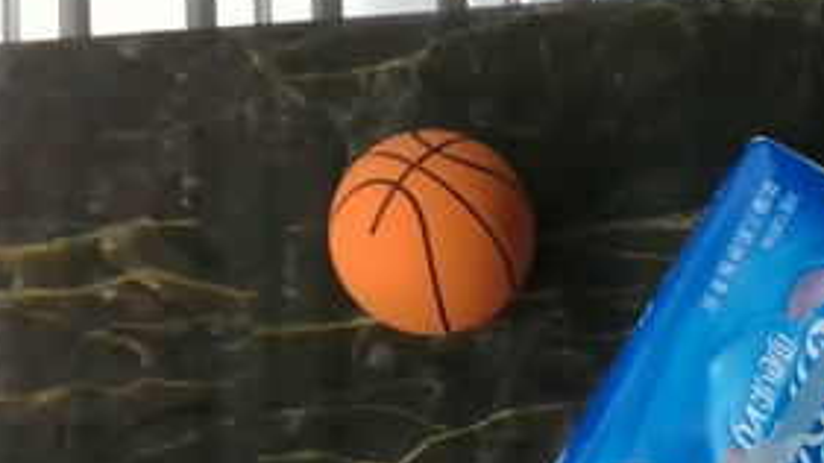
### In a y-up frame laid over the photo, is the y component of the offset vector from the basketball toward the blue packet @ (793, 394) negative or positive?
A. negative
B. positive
A.

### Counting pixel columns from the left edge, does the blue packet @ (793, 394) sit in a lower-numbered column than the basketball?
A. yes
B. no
B.

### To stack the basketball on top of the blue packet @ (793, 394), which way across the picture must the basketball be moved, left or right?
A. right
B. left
A.

